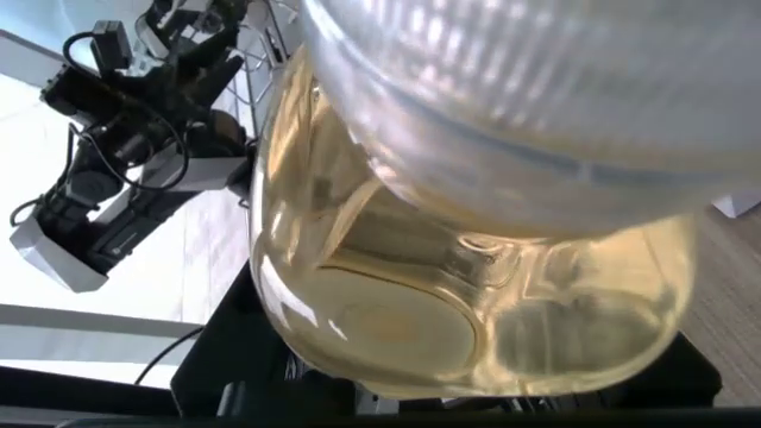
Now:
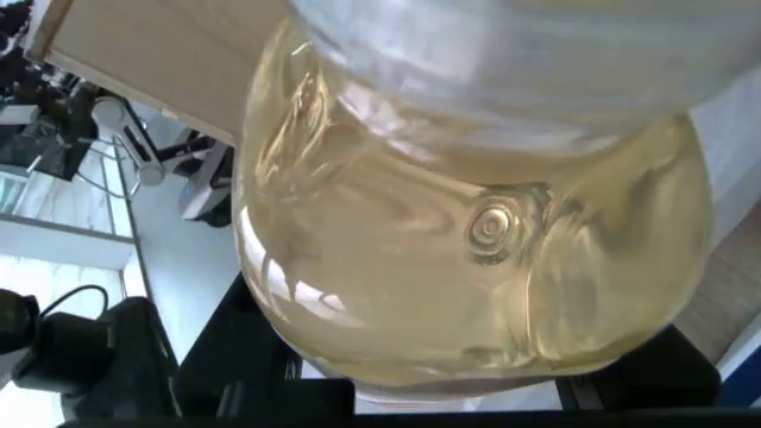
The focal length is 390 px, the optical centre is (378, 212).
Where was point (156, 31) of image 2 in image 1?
out of view
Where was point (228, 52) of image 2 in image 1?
out of view
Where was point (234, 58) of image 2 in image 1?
out of view
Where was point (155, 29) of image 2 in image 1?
out of view
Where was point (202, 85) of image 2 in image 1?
out of view
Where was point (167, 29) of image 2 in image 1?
out of view
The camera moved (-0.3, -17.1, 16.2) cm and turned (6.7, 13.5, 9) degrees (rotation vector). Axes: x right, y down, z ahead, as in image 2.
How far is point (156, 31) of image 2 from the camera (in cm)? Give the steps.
Match in image 1: out of view, so can't triangulate
Depth ≈ 49.7 cm
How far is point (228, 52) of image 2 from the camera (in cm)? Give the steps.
Match in image 1: out of view, so can't triangulate
Depth ≈ 55.3 cm
